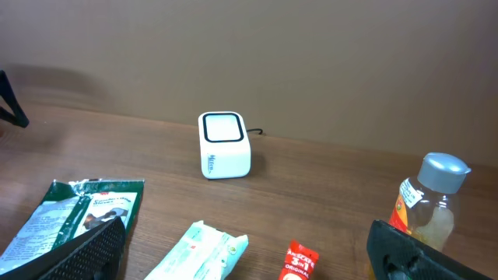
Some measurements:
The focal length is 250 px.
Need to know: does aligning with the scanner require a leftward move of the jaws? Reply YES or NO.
YES
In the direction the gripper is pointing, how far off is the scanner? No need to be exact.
0.33 m
